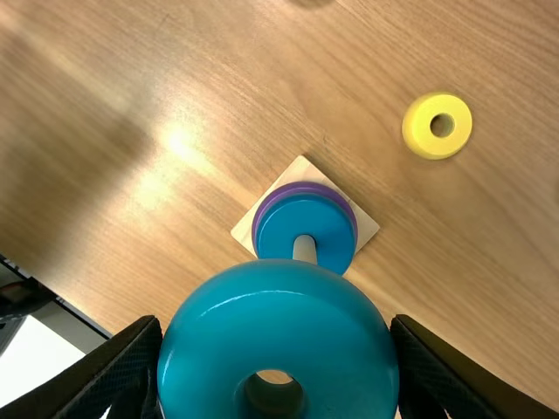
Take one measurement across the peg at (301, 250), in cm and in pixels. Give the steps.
Actual size ~ 1.3 cm
Edge pixels: (293, 250), (315, 250)
Size in pixels = 315 - 293 = 22 px
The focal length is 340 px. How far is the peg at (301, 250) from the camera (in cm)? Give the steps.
Distance from the camera = focal length * actual size / size in pixels = 340 * 1.3 / 22 = 20.1 cm
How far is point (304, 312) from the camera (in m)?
0.08
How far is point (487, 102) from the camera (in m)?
0.26
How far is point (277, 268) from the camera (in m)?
0.09
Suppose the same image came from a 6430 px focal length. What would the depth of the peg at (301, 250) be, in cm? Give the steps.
Distance from the camera = focal length * actual size / size in pixels = 6430 * 1.3 / 22 = 380.0 cm
